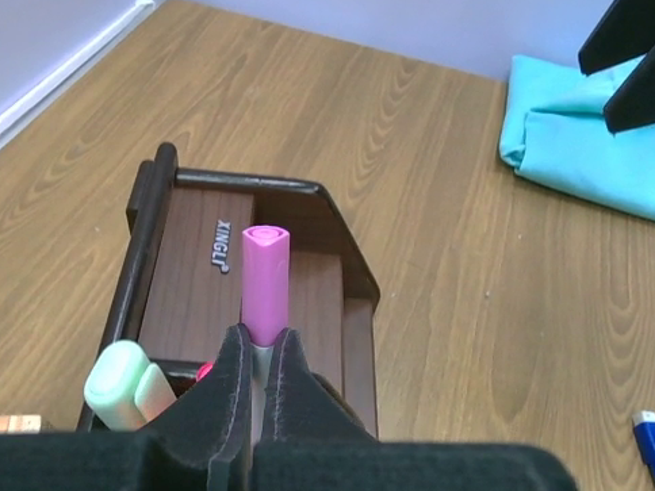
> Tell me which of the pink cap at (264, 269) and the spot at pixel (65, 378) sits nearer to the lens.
The pink cap at (264, 269), I think.
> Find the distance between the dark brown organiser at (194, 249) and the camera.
22.9 cm, roughly.
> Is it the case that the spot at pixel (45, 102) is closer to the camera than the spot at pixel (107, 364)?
Nope
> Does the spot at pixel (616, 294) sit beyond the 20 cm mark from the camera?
Yep
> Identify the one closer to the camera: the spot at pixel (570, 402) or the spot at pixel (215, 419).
Pretty sure it's the spot at pixel (215, 419).
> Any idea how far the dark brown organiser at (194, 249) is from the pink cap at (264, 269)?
Looks like 10.5 cm.
